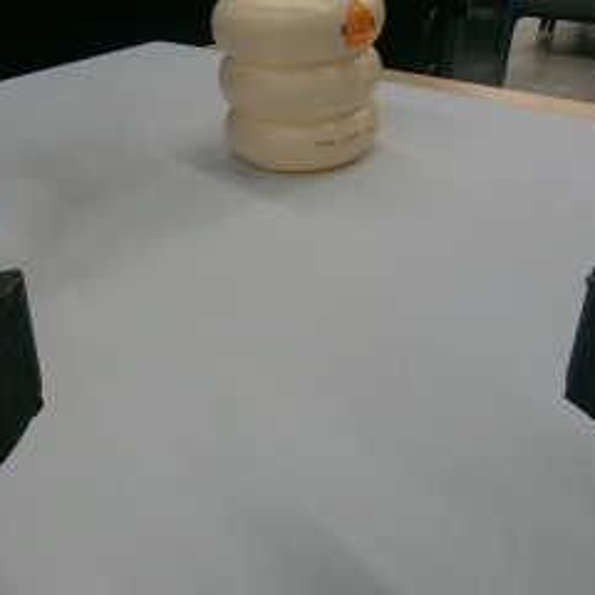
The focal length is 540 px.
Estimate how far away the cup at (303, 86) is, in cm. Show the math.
Real size ≈ 9.5 cm
Edge pixels: (219, 86), (375, 86)
Size in the image = 375 - 219 = 156 px
Depth = focal length * real size / size in the image = 540 * 9.5 / 156 = 32.9 cm
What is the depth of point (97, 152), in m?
0.40
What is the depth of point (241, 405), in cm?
19.4
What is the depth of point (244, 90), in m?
0.32
